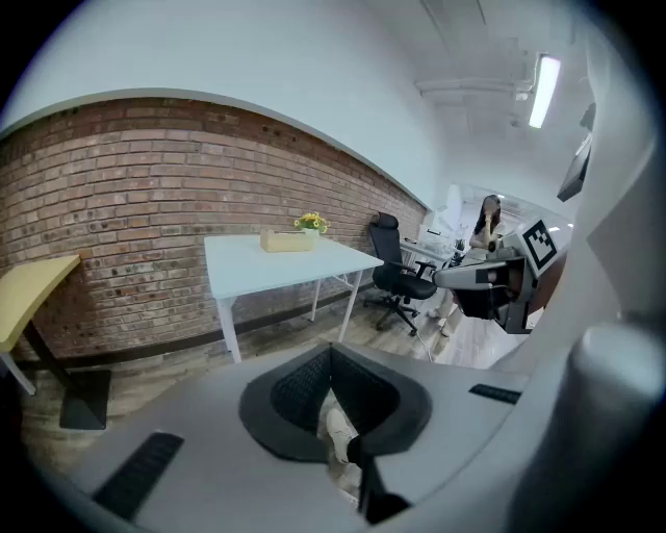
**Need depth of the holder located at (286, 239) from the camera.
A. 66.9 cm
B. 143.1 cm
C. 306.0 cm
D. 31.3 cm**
A

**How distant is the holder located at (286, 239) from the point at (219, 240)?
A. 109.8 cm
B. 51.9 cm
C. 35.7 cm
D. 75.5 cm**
C

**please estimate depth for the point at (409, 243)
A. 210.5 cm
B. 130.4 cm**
A

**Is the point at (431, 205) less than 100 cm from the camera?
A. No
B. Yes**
A

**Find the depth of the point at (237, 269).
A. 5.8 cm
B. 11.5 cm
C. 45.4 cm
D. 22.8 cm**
C

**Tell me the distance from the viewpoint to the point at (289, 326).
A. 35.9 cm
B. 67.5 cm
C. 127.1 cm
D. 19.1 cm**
C

